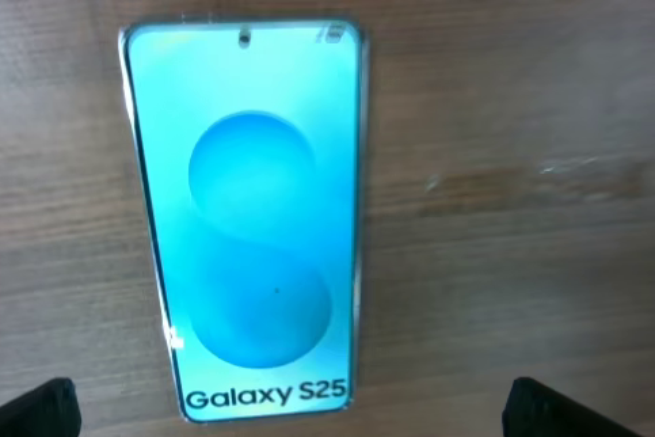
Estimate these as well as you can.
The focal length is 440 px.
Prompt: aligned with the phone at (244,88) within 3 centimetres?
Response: No

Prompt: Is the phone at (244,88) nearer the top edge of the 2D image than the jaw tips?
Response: Yes

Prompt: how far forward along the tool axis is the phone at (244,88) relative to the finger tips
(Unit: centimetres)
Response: 6.5 centimetres

